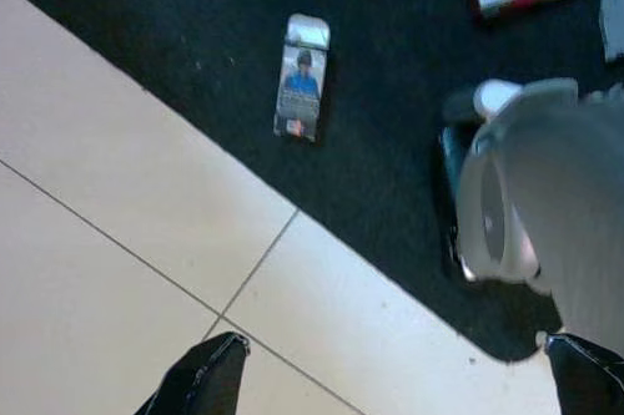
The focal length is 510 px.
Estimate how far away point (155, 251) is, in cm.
66.6
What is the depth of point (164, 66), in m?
0.587
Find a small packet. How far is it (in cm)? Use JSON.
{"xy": [302, 77], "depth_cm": 56.1}
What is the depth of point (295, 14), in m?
0.560
